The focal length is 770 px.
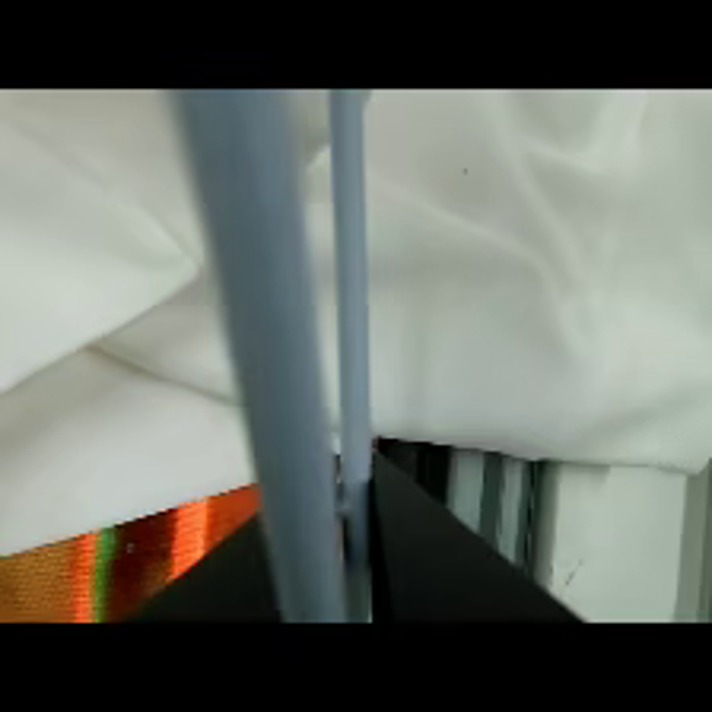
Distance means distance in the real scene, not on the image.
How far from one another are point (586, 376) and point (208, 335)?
5.12 inches

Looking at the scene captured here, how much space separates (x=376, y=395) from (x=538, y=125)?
120mm

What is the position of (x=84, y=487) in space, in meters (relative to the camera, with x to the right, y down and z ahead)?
(-0.082, 0.040, 0.253)

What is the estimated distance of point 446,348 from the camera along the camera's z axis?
26.5 cm

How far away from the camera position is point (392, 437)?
0.273m

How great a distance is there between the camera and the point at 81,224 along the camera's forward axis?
230 mm

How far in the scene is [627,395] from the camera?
0.268 meters

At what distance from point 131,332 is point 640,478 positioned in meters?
0.208

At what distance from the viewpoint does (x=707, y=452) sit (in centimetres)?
28.2

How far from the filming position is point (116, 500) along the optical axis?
25.6 centimetres

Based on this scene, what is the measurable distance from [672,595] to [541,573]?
2.36 inches

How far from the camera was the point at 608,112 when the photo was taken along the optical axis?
29.7cm

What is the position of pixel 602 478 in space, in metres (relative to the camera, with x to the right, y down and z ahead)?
(0.108, 0.044, 0.305)

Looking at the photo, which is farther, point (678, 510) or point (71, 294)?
point (678, 510)

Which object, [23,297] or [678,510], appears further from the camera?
[678,510]

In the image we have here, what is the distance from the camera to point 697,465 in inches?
11.17

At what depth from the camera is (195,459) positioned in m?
0.264

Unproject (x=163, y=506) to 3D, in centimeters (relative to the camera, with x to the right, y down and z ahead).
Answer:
(-5.7, 4.7, 26.0)

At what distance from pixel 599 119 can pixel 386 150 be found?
9.2 cm
